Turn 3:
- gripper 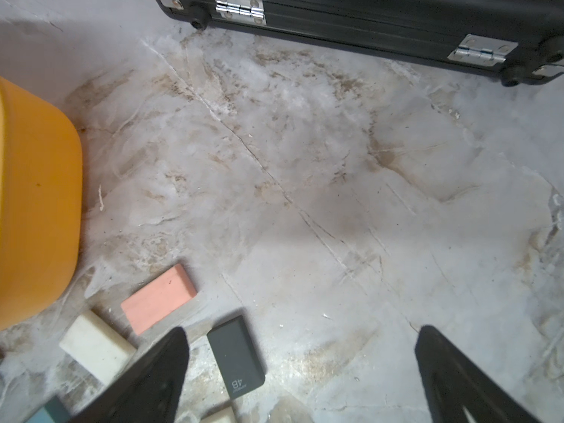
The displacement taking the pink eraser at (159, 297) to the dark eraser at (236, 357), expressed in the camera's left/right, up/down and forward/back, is 0.054 m to the right, 0.037 m down and 0.004 m back.
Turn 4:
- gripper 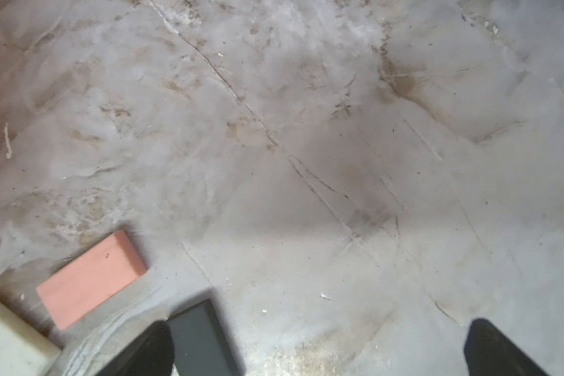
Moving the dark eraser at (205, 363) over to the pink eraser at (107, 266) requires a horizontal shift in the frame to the left.
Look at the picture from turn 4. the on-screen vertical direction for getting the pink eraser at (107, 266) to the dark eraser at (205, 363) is down
